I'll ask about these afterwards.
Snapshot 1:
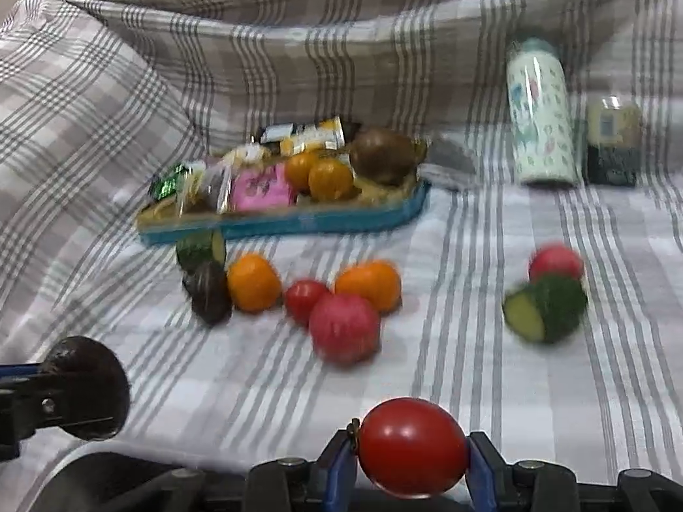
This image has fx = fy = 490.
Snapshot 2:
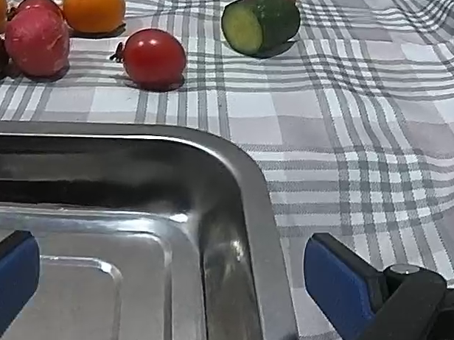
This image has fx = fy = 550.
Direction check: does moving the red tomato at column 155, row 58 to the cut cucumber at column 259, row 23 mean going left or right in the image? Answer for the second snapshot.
Right
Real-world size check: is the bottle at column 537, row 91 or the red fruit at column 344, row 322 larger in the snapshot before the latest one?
The bottle
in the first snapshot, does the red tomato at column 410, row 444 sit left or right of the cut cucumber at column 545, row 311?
Left
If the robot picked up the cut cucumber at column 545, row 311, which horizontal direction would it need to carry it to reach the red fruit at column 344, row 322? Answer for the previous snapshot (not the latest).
Left
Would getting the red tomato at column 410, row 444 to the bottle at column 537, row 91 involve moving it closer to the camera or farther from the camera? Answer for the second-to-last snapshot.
Farther
